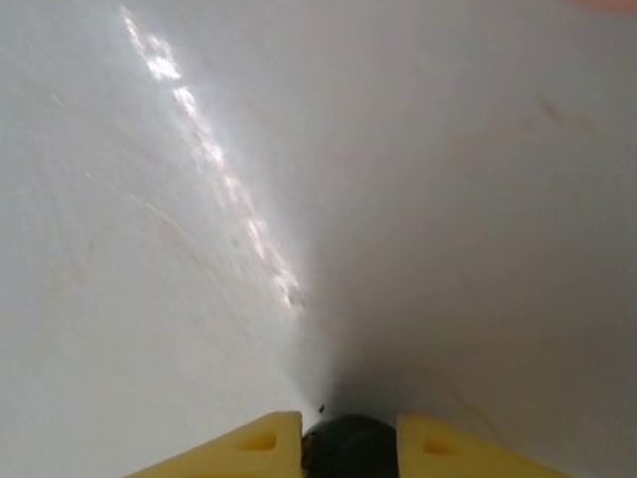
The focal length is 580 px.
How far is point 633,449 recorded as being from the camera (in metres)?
0.084

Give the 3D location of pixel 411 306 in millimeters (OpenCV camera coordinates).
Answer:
(14, 10, 87)

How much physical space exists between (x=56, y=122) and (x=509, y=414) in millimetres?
87

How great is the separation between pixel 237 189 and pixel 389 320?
0.102 ft

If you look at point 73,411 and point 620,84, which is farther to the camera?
point 73,411

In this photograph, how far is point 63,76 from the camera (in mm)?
92

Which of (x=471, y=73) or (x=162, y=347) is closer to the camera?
(x=471, y=73)

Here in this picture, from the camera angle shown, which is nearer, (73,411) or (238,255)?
(238,255)

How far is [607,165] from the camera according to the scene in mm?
72

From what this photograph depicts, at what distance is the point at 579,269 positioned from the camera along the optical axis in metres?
0.078

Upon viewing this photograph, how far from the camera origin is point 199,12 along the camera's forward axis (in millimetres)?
81

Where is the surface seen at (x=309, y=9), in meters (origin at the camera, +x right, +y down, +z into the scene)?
(-0.001, -0.031, 0.076)

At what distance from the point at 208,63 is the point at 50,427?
8.6 cm

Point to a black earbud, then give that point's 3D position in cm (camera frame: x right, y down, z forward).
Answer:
(352, 462), at (0.5, 3.5, 8.9)

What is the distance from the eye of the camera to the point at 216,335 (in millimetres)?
101

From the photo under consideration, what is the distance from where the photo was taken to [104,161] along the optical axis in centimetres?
9.5

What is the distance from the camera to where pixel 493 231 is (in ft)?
0.261

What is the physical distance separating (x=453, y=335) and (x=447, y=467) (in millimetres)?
21
